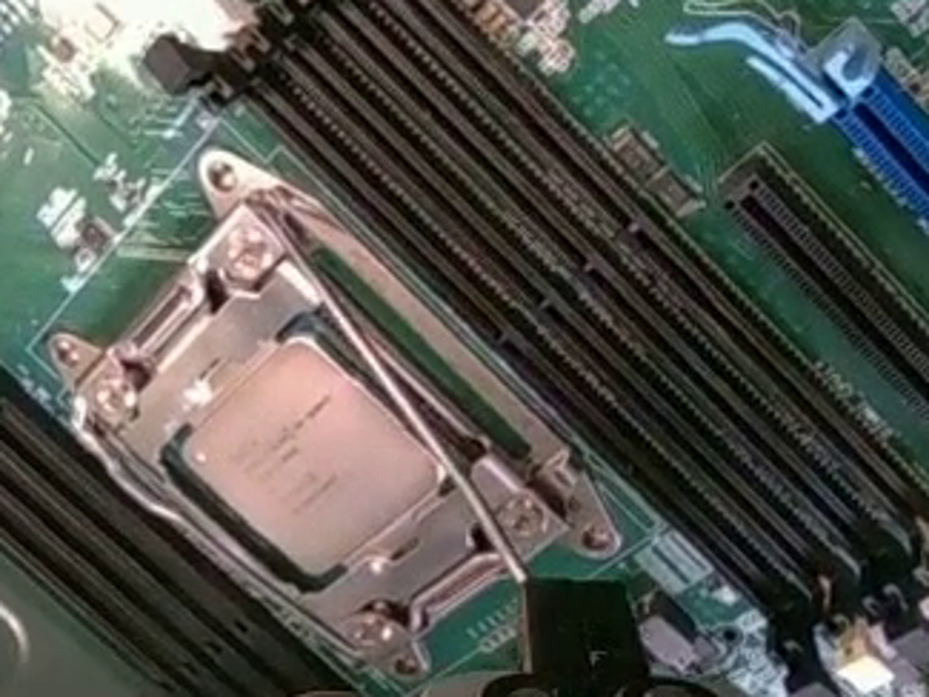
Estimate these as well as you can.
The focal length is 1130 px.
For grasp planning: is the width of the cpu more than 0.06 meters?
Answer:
No.
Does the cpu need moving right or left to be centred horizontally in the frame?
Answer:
right
